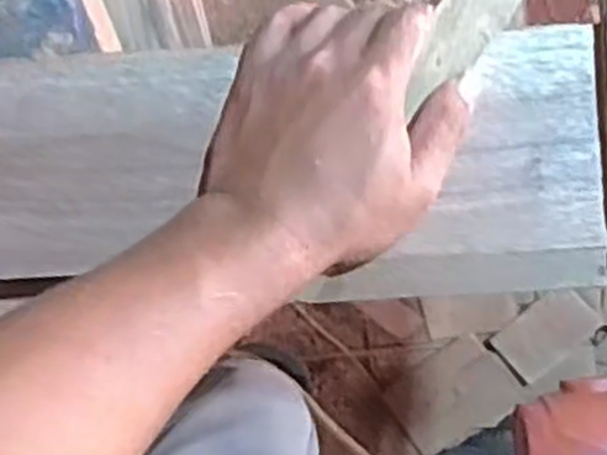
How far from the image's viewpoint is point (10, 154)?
507mm

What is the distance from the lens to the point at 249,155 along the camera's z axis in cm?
46.3

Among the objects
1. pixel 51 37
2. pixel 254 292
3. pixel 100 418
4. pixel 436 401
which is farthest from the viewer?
pixel 436 401

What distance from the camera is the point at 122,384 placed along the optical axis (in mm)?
378

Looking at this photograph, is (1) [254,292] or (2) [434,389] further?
(2) [434,389]

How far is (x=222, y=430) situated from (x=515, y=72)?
0.387 m

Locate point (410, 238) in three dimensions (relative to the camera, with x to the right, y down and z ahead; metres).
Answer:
(0.054, 0.006, 0.492)

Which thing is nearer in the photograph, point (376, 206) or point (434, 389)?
point (376, 206)

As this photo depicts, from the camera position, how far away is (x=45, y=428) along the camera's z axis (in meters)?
0.355

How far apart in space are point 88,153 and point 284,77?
11.4cm

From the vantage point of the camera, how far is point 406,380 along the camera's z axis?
135.0 cm

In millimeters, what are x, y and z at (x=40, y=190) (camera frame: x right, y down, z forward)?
(-137, -19, 510)

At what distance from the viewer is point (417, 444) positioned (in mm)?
1362

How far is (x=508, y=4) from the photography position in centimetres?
49.1

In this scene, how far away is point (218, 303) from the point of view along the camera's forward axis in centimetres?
41.1

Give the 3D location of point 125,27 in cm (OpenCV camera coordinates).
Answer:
(-21.5, -24.1, 118.7)

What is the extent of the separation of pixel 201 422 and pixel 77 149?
1.057 feet

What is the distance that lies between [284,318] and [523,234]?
0.936 meters

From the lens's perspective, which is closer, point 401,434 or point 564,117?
point 564,117

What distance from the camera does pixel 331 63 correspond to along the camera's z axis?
17.83 inches

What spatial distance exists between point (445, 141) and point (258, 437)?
348 mm

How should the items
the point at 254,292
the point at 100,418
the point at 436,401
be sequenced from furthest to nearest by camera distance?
the point at 436,401, the point at 254,292, the point at 100,418

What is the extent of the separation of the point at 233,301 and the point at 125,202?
0.121m
